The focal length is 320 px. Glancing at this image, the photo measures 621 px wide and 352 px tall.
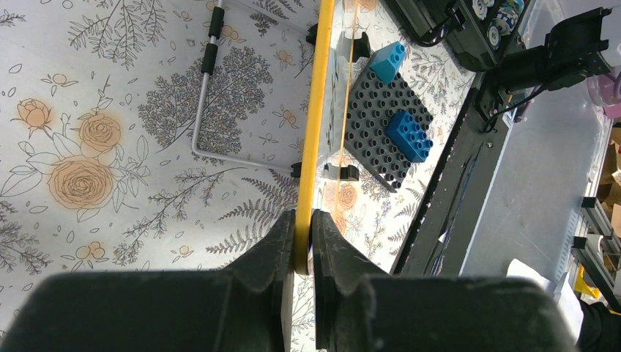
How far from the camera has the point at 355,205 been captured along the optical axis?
37.8cm

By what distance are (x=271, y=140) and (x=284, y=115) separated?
0.100 ft

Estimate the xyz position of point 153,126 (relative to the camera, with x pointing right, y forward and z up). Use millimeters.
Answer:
(-131, 259, 44)

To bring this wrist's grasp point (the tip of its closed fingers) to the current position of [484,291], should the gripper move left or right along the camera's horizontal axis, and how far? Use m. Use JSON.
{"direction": "right", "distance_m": 0.020}

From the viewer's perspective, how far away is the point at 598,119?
2.738 feet

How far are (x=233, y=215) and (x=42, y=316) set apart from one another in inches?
10.60

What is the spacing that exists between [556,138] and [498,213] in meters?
0.292

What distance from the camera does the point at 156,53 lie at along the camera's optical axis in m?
0.260

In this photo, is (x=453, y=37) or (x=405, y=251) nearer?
(x=405, y=251)

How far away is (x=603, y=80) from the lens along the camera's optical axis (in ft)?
2.412

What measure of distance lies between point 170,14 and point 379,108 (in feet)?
0.792

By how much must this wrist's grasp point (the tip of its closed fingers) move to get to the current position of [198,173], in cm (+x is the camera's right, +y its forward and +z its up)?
(-9.8, 13.0, 2.4)

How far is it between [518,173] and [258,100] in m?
0.531

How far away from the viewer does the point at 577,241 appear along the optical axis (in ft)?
2.419

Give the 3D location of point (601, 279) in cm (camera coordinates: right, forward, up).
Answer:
(74.0, 79.6, -25.4)

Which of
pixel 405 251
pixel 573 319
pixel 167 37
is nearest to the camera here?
pixel 167 37

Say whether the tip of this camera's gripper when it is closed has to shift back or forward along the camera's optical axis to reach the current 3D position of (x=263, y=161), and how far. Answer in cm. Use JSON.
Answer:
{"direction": "forward", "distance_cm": 16.4}

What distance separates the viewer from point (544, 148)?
655 millimetres

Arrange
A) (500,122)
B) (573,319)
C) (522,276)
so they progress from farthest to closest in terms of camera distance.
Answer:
(573,319)
(522,276)
(500,122)

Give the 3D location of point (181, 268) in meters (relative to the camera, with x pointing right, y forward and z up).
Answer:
(-0.113, 0.271, -0.077)

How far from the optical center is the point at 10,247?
0.695 feet

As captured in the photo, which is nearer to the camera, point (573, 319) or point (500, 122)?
point (500, 122)

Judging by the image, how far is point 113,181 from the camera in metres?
0.244

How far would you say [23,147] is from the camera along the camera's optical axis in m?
0.215

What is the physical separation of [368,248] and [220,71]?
0.857ft

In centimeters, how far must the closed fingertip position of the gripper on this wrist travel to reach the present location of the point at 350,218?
23.0
